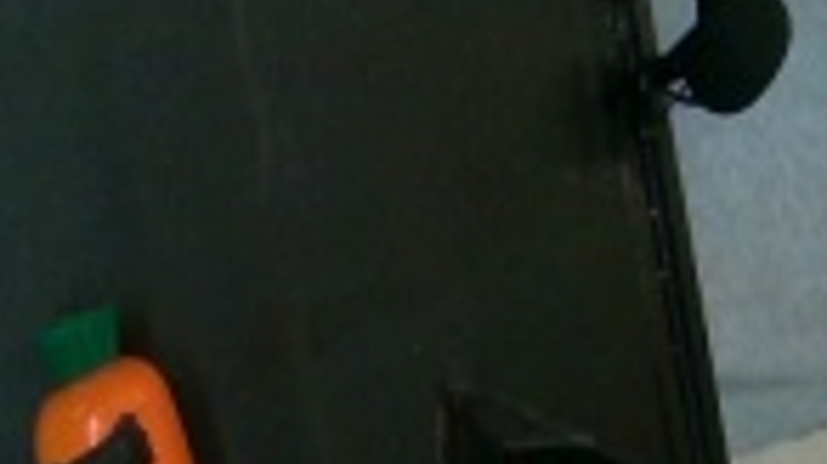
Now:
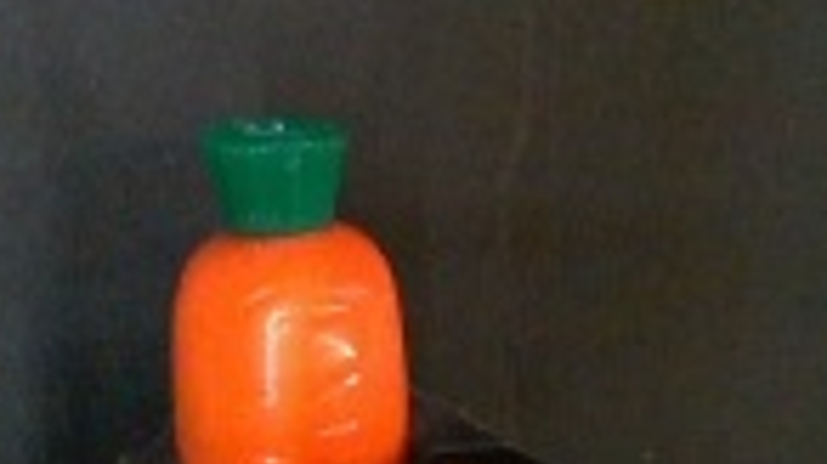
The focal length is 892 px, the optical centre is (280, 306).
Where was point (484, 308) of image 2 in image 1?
[270, 283]
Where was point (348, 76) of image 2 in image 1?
[136, 158]
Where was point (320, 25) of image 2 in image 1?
[109, 131]
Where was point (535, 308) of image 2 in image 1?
[307, 271]
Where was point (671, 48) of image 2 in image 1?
[359, 61]
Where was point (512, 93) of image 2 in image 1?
[254, 130]
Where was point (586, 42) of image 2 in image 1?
[297, 78]
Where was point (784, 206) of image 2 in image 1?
[471, 140]
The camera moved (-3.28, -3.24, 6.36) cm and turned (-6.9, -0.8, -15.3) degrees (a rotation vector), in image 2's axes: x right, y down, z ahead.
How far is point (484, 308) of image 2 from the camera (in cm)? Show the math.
Same point in image 1: (270, 283)
Lens distortion: small
Corrected for the turn = (270, 283) rotated by (6.9, 0.8, 15.3) degrees = (303, 176)
Parallax in x = 303 - 484 = -181 px
Pixels from centre = 303 - 280 = 23 px
Depth = (focal length * move right - pixels from centre * move ahead) / parallax = (892 * (-3.28) - 23 * 6.36) / (-181) = (-2925.76 - 146.28) / (-181) = -3072.04 / (-181) = 17.0 cm
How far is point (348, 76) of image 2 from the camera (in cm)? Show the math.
Same point in image 1: (136, 158)
Lens distortion: small, but non-square pixels can throw off triangulation
Depth: about 15.6 cm
